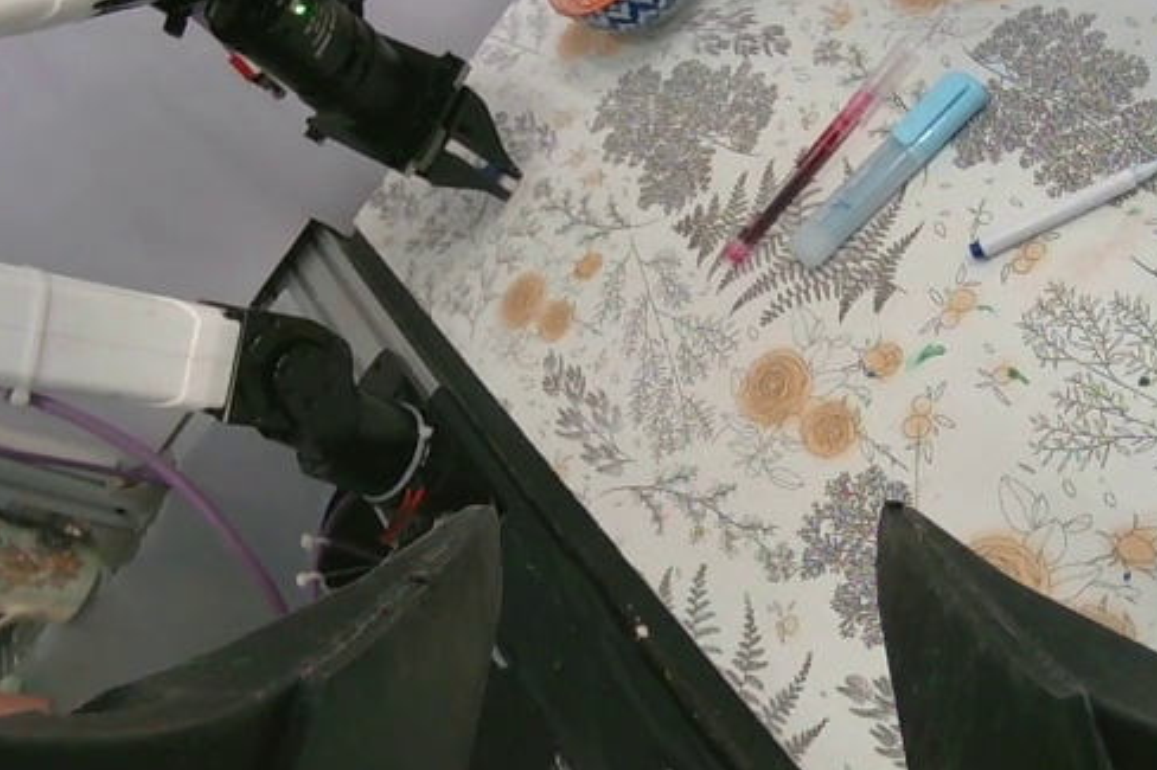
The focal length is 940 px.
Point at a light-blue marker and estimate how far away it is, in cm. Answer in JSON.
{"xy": [959, 98], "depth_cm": 43.7}
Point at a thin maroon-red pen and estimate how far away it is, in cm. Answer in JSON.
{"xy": [899, 62], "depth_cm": 47.7}
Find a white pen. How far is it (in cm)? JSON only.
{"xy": [1141, 171], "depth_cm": 37.9}
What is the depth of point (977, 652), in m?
0.09
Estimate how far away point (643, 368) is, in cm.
51.2
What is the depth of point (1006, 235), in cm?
40.4
